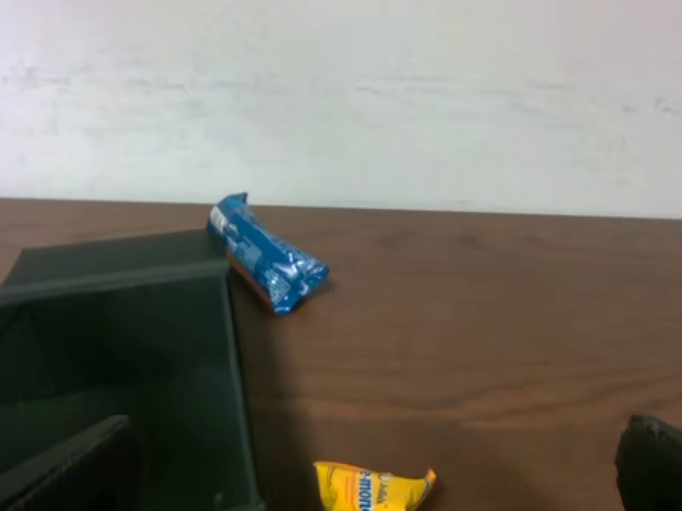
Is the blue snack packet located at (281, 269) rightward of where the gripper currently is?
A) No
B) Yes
A)
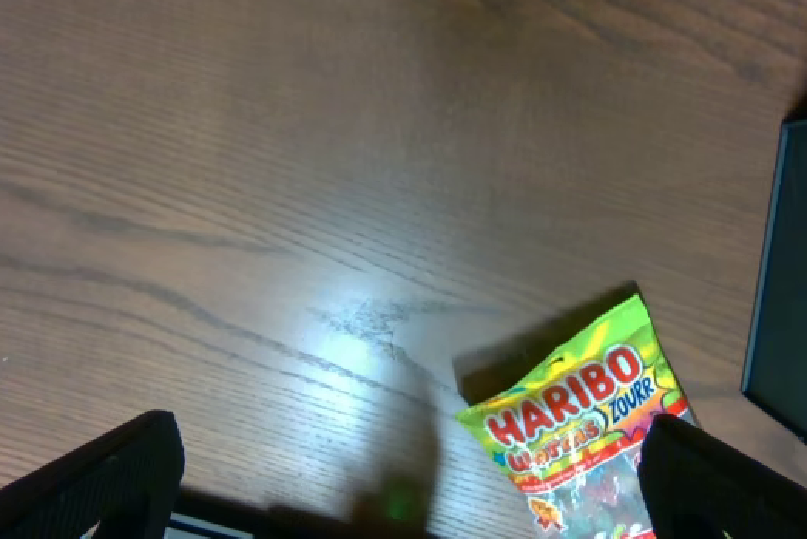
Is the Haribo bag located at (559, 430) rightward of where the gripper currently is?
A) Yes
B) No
A)
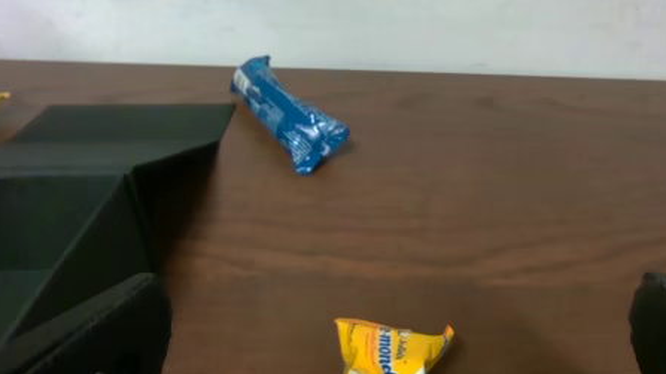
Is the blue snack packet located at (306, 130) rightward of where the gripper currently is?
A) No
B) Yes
A)
